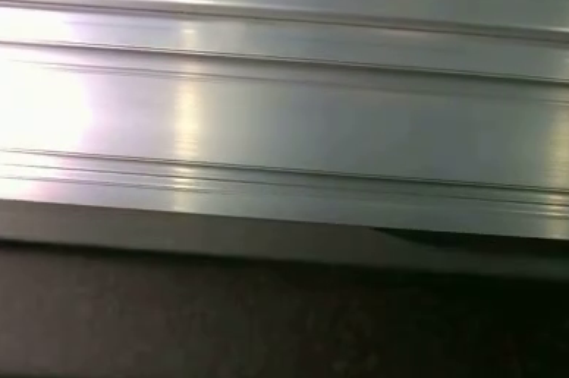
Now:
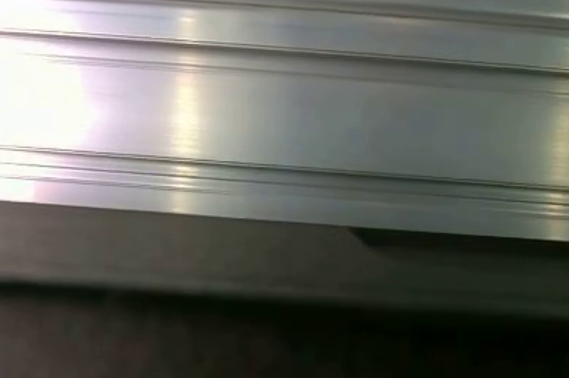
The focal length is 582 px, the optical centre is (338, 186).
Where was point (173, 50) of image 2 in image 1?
[174, 59]
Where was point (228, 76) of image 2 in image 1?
[228, 84]
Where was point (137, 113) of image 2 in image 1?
[140, 124]
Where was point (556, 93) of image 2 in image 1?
[552, 104]
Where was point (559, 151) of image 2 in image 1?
[555, 161]
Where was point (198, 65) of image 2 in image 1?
[199, 73]
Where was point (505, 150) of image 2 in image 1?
[502, 160]
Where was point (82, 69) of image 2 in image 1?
[83, 77]
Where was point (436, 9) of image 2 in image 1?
[435, 23]
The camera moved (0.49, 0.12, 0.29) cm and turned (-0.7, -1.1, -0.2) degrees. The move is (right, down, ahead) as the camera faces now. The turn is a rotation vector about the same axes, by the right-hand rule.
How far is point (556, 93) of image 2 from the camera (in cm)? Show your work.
Match in image 1: (552, 104)
Lens distortion: small
Corrected for the turn = (552, 104) rotated by (0.7, 1.1, 0.2) degrees = (565, 97)
Disparity in x = 565 - 556 = 9 px, too small to triangulate
Depth by eye: about 21.6 cm
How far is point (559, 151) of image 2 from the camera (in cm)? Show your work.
Match in image 1: (555, 161)
Lens distortion: small
Corrected for the turn = (555, 161) rotated by (0.7, 1.1, 0.2) degrees = (568, 154)
Disparity in x = 568 - 559 = 9 px, too small to triangulate
Depth by eye: about 22.2 cm
